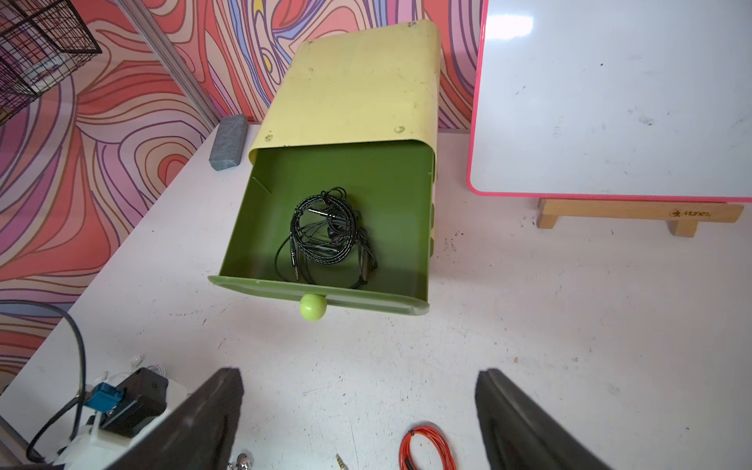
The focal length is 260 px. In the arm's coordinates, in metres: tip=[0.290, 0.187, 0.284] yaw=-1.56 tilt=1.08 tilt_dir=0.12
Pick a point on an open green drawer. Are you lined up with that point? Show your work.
Open green drawer: pixel (326, 170)
Going straight down, the gripper lands at: (409, 418)
Gap right in the image ~ -0.069 m
Gap up in the image ~ 0.233 m
Image right, in the arm's axes = (cos(yaw), sin(yaw)) = (cos(-1.56), sin(-1.56)) = (0.011, -1.000)
Image up, in the arm's axes = (-sin(yaw), cos(yaw)) = (1.000, 0.011)
Move = gap right * image right + gap up * image up = -0.069 * (0.011, -1.000) + 0.233 * (1.000, 0.011) = (0.232, 0.072) m
Target = tip + move = (0.290, 0.187) + (0.232, 0.072) = (0.522, 0.259) m
Distance to move = sqrt(0.232**2 + 0.072**2) = 0.243 m
Lined up (within 0.02 m)? 0.243 >= 0.02, so no
